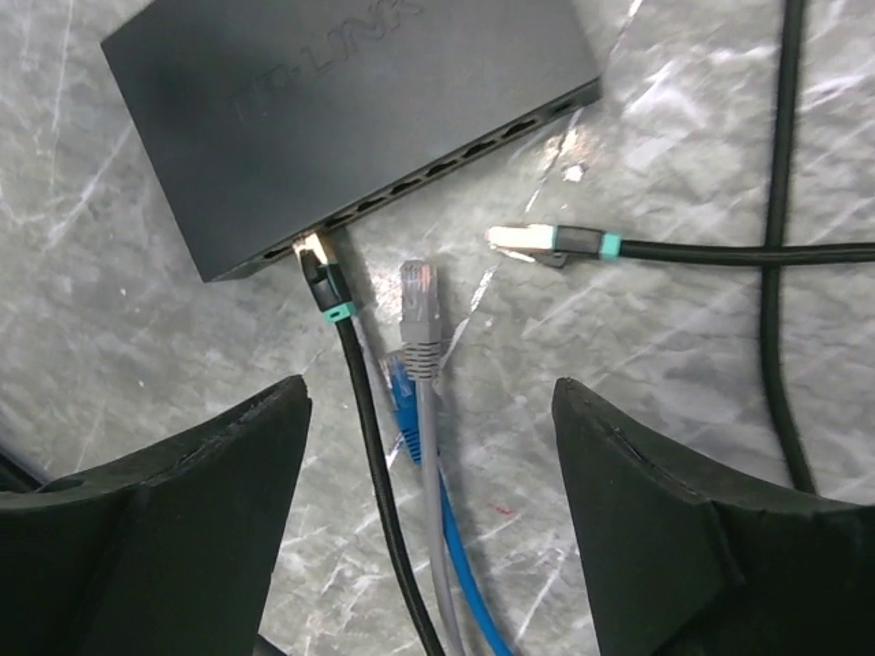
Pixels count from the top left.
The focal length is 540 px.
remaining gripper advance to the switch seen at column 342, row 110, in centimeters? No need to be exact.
9 cm

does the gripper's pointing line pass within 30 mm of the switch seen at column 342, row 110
no

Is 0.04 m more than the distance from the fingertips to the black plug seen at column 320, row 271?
no

